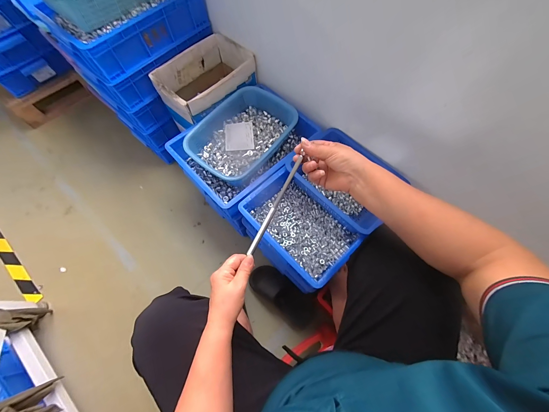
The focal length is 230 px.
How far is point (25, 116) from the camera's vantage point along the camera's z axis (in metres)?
1.061

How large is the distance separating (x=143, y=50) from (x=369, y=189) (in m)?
0.785

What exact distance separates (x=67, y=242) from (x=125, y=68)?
0.698 m

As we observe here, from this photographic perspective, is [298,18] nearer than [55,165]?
Yes

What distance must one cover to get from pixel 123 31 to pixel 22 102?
821 millimetres

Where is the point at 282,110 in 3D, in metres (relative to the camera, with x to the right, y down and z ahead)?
(0.027, -0.326, 0.788)

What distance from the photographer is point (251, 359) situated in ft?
1.392

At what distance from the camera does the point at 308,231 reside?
687mm

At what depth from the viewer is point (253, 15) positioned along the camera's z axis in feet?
2.264

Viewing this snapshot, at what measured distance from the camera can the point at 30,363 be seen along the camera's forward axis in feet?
2.042

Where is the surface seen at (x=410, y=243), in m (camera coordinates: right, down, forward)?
(0.206, 0.058, 0.350)

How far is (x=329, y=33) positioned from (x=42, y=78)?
4.326 feet

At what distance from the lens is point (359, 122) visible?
0.687m

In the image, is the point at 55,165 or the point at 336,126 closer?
the point at 336,126

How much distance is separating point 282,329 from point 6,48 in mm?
1537

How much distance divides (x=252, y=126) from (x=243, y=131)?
4.2cm

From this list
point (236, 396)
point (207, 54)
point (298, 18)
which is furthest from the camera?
point (207, 54)

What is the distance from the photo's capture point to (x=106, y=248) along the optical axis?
2.957ft

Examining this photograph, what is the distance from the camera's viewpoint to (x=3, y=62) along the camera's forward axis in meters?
0.935

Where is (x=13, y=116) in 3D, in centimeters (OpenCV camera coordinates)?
(-123.3, -42.5, 108.9)

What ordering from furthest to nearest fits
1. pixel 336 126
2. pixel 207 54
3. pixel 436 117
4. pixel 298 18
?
pixel 207 54 > pixel 336 126 > pixel 298 18 > pixel 436 117

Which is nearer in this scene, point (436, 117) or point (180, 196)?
point (436, 117)

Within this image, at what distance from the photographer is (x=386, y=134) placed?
2.143ft
